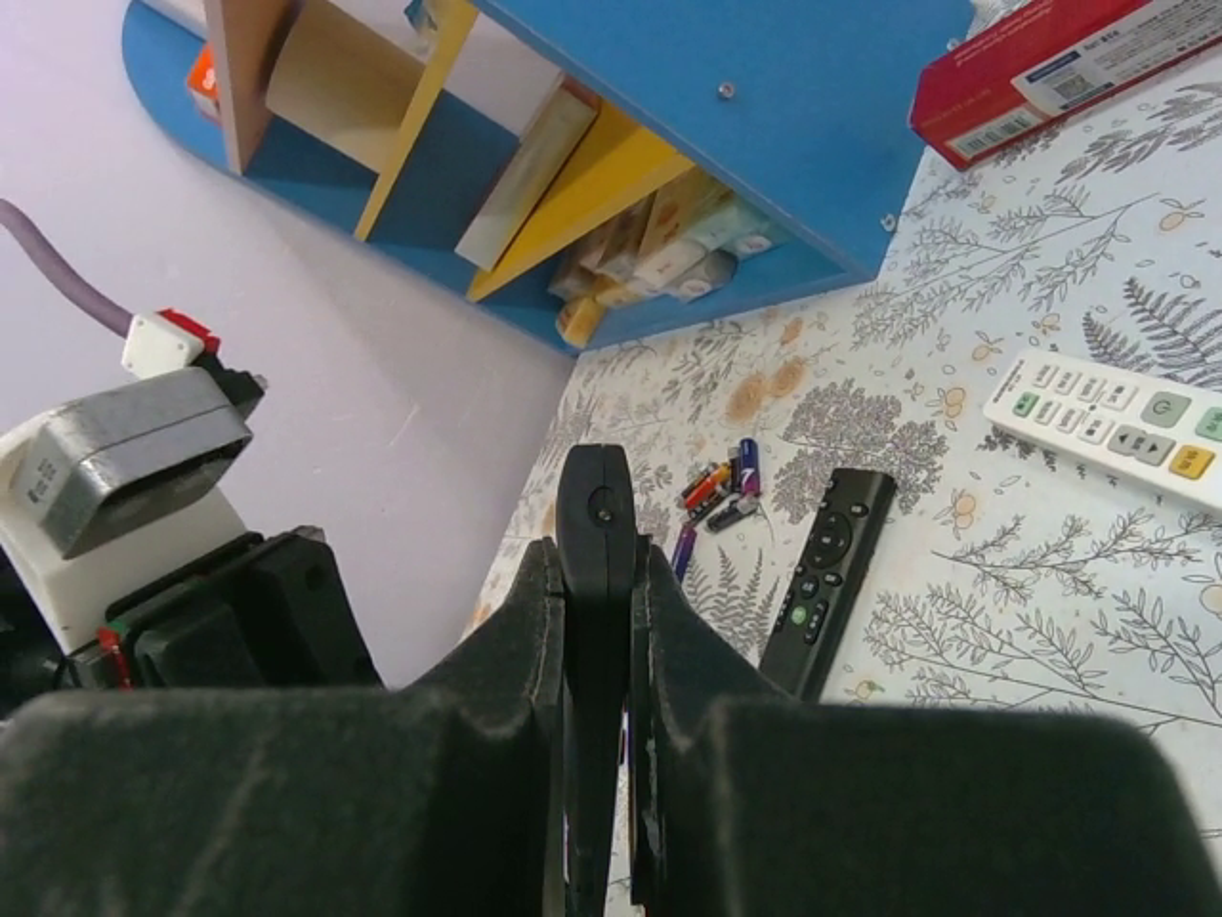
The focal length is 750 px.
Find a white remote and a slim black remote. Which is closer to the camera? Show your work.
White remote: pixel (1117, 405), depth ≈ 26.5 cm
Slim black remote: pixel (825, 574), depth ≈ 36.4 cm
Compare the depths: 26.5 < 36.4
Closer to the camera: white remote
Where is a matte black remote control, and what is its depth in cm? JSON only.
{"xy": [598, 488], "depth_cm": 12.9}
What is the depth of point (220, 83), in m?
0.549
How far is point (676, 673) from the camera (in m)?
0.086
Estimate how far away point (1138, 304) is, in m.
0.297
